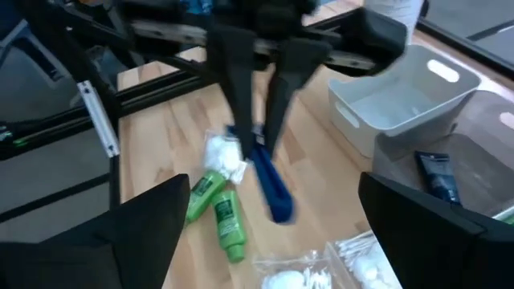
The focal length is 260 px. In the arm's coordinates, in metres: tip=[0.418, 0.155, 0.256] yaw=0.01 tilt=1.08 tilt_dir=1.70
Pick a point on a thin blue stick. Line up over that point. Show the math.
Thin blue stick: at (269, 185)
Going straight down, the gripper lands at: (281, 187)
Gap right in the image ≈ -0.004 m
Gap up in the image ≈ 0.000 m
Image right, in the arm's axes = (cos(yaw), sin(yaw)) = (cos(0.01), sin(0.01)) = (1.000, 0.010)
Image up, in the arm's axes = (-sin(yaw), cos(yaw)) = (-0.010, 1.000)
Move = gap right × image right + gap up × image up = -0.004 × (1.000, 0.010) + 0.000 × (-0.010, 1.000) = (-0.004, 0.000) m
New position = tip + move = (0.418, 0.155) + (-0.004, 0.000) = (0.414, 0.155) m
Length of the move = √((-0.004)² + 0.000²) = 0.004 m
Lined up before the move (within 0.02 m)? 0.004 < 0.02, so yes
